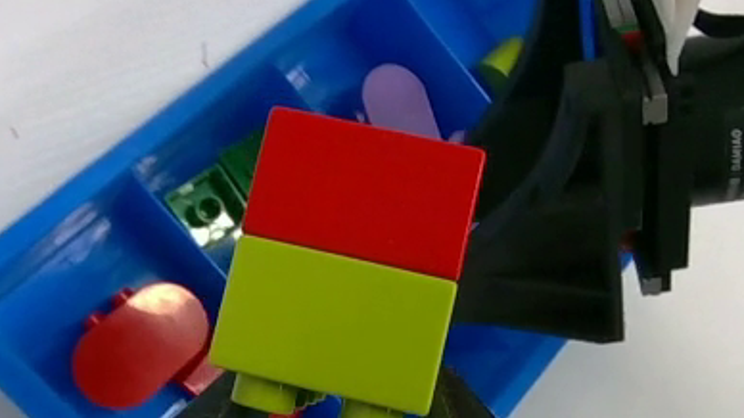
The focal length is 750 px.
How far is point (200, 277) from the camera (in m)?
0.33
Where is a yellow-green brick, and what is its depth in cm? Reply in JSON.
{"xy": [315, 321], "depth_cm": 10.5}
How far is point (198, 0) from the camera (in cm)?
39.2
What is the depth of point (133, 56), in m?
0.38
